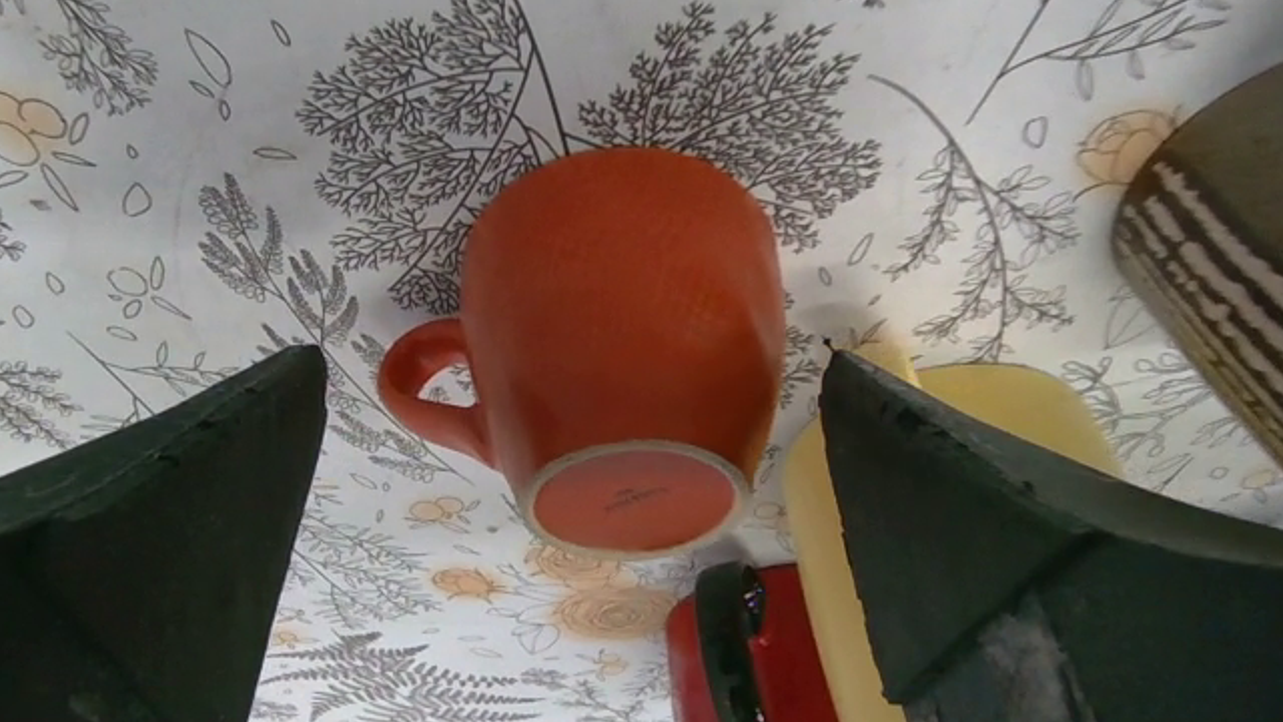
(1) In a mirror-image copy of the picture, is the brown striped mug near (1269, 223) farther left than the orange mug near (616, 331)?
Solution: yes
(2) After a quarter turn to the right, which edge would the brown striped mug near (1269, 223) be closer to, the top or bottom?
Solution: bottom
